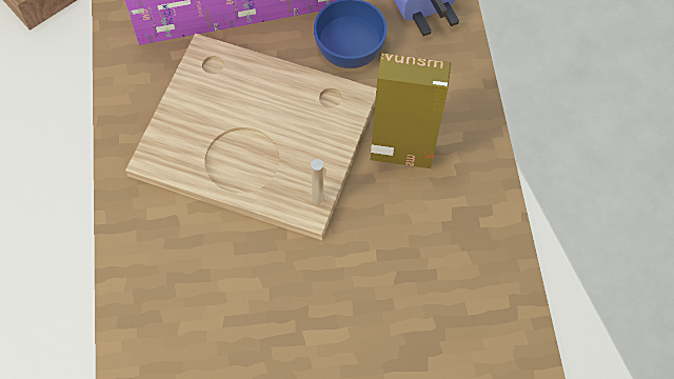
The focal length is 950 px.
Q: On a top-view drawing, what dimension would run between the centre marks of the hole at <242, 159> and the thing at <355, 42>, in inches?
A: Approx. 5 in.
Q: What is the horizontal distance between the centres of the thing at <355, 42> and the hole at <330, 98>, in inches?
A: Approx. 2 in.
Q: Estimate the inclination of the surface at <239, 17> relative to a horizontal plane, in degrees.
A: Approx. 90°.
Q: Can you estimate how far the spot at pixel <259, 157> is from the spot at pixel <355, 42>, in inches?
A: Approx. 5 in.
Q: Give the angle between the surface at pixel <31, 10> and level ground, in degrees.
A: Approx. 90°.
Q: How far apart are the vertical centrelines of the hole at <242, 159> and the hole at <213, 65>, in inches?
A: Approx. 3 in.
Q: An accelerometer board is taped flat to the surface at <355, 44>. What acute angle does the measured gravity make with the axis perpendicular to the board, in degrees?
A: Approx. 0°.
